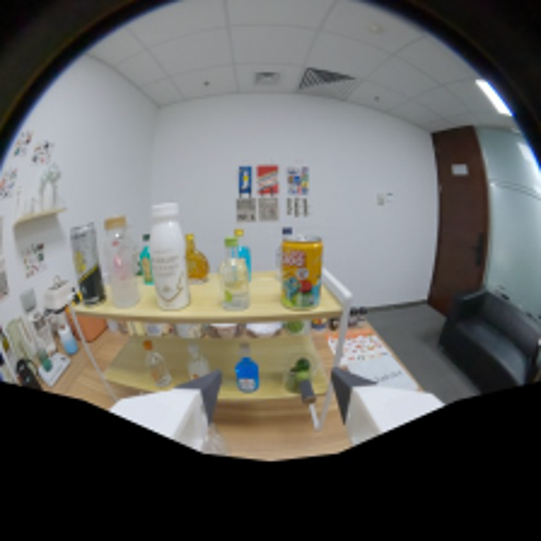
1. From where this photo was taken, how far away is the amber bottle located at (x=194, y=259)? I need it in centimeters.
37 cm
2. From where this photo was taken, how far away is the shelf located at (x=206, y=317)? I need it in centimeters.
26 cm
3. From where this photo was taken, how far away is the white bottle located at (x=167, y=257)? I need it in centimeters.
26 cm
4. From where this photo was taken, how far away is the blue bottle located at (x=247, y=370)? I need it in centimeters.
32 cm
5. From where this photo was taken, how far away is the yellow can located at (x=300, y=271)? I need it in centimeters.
26 cm
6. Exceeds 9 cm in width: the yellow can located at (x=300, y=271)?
no
